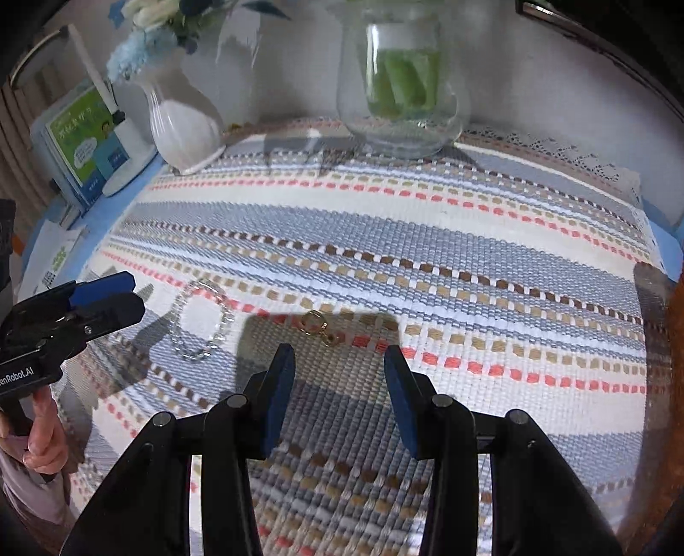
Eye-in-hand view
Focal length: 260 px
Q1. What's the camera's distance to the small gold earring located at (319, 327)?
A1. 15.0 centimeters

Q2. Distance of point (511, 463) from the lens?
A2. 4.6 centimeters

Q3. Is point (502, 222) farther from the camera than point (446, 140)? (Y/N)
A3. N

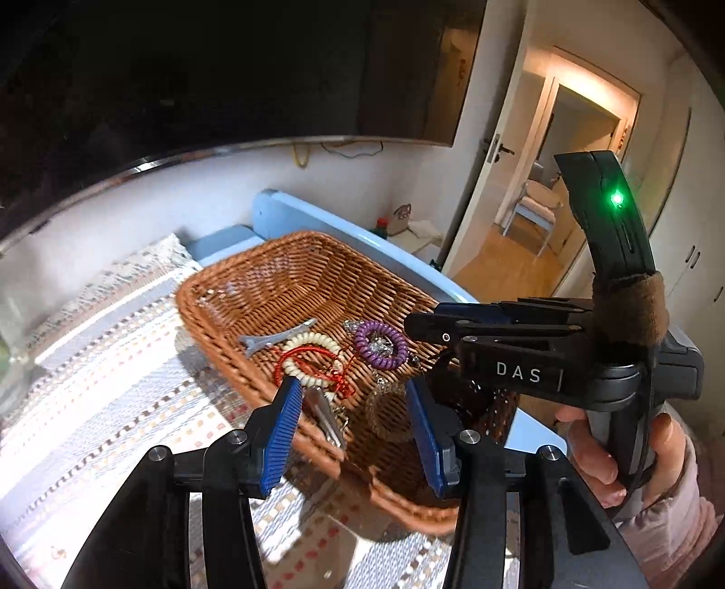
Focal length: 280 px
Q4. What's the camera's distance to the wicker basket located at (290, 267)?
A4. 31.7 centimeters

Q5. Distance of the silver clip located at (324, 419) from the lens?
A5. 20.0 centimeters

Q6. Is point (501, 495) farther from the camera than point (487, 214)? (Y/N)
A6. N

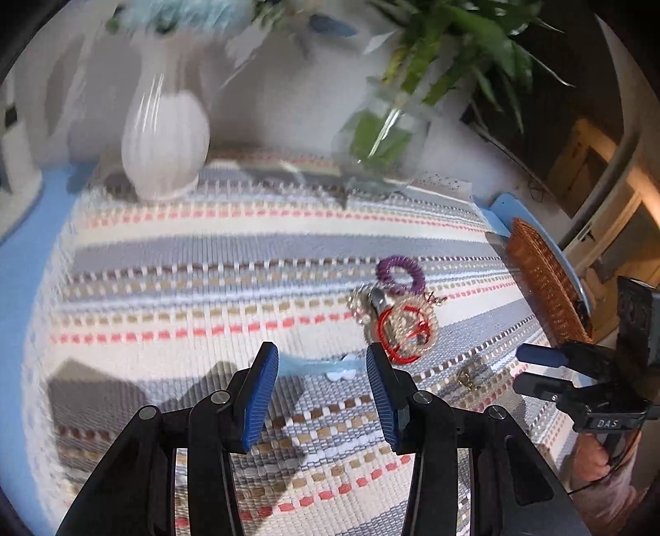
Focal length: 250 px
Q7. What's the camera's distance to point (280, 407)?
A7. 14.6 centimeters

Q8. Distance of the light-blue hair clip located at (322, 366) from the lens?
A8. 17.3 centimeters

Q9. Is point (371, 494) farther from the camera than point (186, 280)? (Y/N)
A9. N

